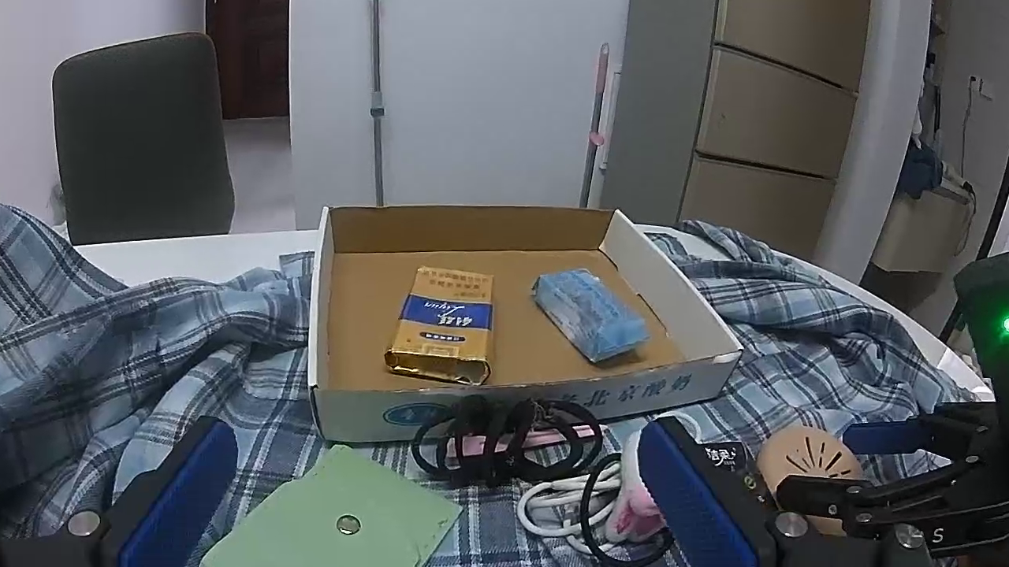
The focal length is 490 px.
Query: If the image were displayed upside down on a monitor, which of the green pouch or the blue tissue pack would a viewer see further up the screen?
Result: the green pouch
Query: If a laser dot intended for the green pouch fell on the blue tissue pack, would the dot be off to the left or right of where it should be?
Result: right
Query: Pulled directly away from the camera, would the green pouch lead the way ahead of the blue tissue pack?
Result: no
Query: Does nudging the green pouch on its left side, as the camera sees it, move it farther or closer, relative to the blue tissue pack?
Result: closer
